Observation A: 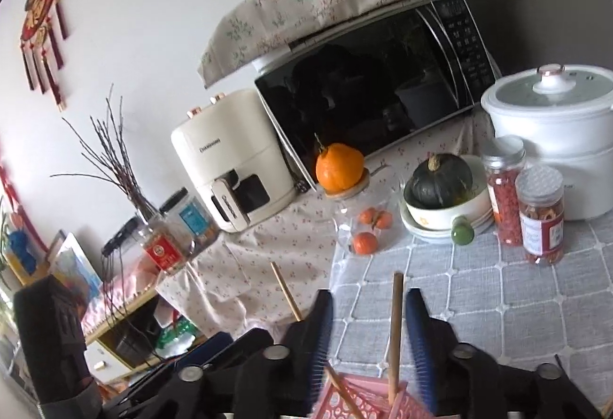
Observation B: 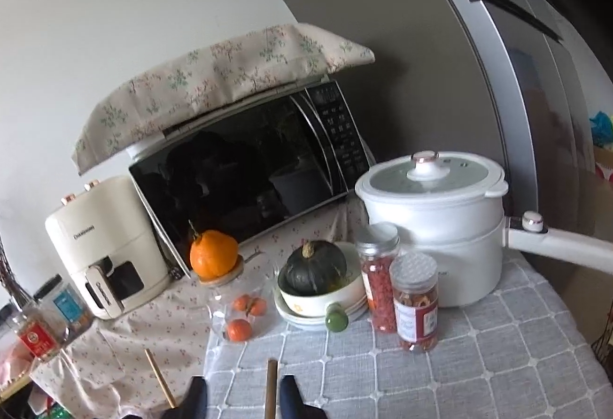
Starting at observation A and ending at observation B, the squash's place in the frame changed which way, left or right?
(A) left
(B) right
(A)
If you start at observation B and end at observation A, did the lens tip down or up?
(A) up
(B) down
(B)
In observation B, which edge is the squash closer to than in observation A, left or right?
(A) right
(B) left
(B)
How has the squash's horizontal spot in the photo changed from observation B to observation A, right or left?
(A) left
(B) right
(B)
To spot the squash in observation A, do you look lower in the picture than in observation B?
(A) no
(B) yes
(A)
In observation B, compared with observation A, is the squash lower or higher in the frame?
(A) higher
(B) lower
(B)
